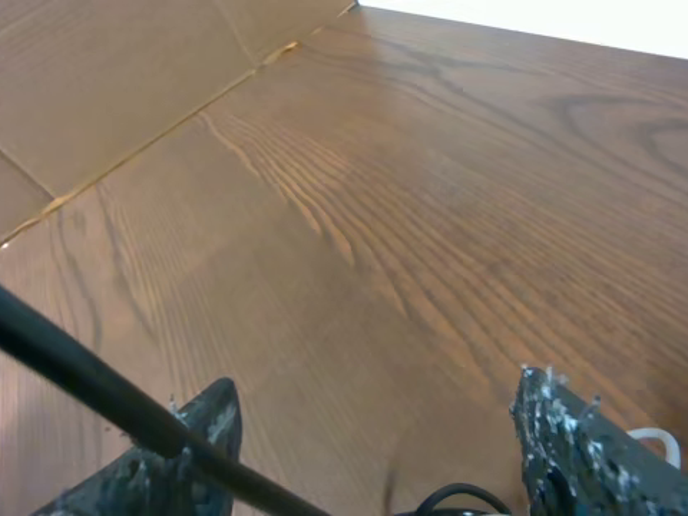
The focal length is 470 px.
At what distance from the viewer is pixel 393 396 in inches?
12.05

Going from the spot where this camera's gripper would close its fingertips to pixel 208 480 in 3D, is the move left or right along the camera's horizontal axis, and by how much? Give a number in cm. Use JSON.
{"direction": "left", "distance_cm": 2.7}

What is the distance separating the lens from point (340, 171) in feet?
1.640

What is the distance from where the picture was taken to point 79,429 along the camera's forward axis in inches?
16.06

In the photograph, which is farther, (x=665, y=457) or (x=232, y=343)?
(x=232, y=343)

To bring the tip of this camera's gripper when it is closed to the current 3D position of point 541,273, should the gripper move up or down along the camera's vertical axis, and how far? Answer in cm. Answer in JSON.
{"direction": "up", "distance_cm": 2.4}

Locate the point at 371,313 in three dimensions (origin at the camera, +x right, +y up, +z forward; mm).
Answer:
(22, -42, 358)

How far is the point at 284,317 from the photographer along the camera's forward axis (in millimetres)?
394

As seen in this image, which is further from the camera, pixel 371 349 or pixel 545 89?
pixel 545 89

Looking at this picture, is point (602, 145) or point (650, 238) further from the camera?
point (602, 145)

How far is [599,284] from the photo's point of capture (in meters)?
0.295

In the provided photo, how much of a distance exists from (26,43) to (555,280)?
0.728 m

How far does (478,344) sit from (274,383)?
0.154 m

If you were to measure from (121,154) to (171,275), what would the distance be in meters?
0.368

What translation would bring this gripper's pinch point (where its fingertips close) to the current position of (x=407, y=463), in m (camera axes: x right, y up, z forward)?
(0.034, -0.088, 0.179)

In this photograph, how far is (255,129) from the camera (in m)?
0.648

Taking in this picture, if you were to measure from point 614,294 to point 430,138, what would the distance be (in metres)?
0.250

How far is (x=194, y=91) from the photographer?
30.24 inches

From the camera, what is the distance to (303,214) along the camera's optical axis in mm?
478

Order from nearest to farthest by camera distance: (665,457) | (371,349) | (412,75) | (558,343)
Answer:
(665,457) → (558,343) → (371,349) → (412,75)

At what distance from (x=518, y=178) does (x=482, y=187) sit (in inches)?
1.19

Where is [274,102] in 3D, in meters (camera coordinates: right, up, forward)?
(-0.100, 0.227, 0.681)

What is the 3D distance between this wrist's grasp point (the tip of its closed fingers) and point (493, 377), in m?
0.214

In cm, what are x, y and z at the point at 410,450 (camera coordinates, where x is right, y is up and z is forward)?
(4.0, -11.6, 27.8)

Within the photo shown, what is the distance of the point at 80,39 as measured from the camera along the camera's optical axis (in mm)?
666

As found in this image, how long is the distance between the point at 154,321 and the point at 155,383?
0.250ft

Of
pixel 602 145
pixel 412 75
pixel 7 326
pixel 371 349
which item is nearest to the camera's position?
pixel 7 326
